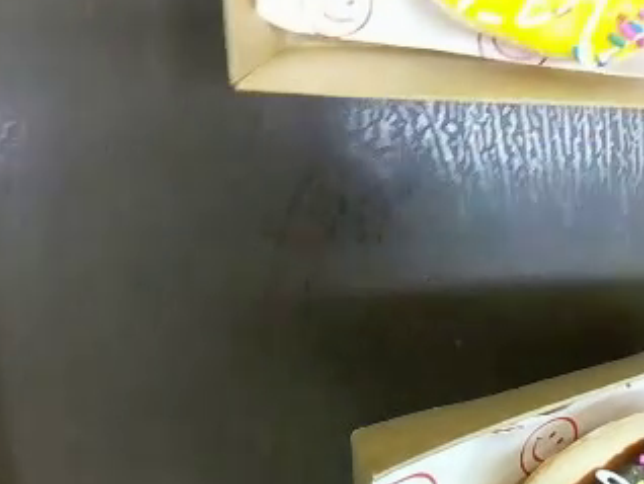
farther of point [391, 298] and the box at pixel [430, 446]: point [391, 298]
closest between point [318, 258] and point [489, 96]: point [489, 96]
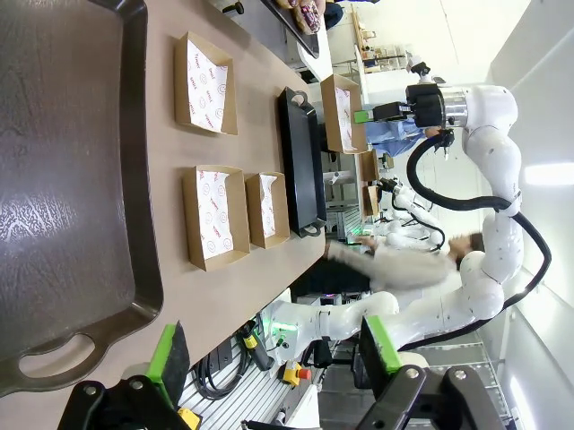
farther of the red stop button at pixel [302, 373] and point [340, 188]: point [340, 188]
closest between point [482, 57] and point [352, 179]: point [352, 179]
